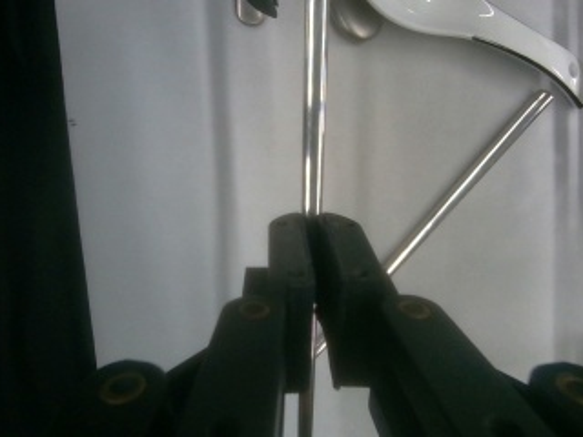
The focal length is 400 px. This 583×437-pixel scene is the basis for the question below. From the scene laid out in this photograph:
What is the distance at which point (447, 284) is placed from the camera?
18.7 cm

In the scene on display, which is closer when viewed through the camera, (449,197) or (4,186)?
(4,186)

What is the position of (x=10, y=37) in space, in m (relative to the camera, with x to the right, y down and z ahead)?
(-0.109, -0.070, 0.147)

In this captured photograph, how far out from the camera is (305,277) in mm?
76

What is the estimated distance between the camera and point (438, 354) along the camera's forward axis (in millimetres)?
58

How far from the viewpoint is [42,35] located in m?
0.149

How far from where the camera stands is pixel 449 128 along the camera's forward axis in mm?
180

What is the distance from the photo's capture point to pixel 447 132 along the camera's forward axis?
18.0 centimetres

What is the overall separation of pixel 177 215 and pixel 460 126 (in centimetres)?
13.1

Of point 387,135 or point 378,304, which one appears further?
point 387,135

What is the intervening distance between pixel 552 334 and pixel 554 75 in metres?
0.123

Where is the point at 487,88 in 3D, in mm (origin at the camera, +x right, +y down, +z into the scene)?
(88, -59, 182)

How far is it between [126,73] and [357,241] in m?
0.122

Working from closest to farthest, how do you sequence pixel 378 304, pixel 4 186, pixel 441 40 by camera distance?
pixel 378 304, pixel 4 186, pixel 441 40

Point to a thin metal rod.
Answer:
[312, 117]

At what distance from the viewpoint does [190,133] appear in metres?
0.161

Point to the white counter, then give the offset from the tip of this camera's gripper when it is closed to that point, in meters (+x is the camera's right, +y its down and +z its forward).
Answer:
[183,137], offset (-0.049, -0.040, 0.048)

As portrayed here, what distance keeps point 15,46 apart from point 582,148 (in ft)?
0.824

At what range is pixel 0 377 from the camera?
0.158 metres
